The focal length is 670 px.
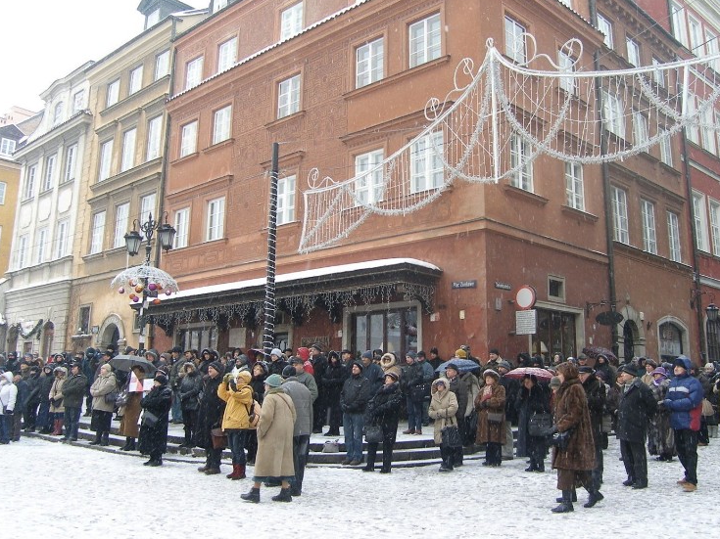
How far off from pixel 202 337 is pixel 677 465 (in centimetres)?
1522

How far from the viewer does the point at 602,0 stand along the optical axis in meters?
21.3

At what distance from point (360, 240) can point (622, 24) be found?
1231 centimetres

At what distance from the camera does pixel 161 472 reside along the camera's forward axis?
10.3m

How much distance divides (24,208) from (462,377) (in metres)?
29.8

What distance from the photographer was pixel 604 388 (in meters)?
9.24

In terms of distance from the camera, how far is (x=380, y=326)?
17.1 m

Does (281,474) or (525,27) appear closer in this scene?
(281,474)

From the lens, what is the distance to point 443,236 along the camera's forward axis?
52.1 ft

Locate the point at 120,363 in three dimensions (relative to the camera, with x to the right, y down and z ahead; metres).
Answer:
(-4.64, 1.83, 13.17)

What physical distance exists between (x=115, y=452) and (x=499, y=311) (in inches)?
333

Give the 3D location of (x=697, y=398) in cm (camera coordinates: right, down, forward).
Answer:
(450, 172, 886)

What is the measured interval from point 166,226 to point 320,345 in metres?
5.21

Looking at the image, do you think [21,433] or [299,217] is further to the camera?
[299,217]

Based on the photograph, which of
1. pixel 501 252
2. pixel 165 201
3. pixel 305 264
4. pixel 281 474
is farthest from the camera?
pixel 165 201

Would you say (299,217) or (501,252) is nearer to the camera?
(501,252)

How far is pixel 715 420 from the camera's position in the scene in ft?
44.7

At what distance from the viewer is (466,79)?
16.2 metres

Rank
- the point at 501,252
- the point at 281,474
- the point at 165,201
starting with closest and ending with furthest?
1. the point at 281,474
2. the point at 501,252
3. the point at 165,201

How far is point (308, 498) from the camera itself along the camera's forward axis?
839 centimetres

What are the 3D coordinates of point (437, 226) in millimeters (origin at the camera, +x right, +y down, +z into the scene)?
(1851, -1030, 16063)

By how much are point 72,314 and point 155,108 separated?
30.7 ft

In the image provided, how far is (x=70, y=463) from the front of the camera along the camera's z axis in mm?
11144
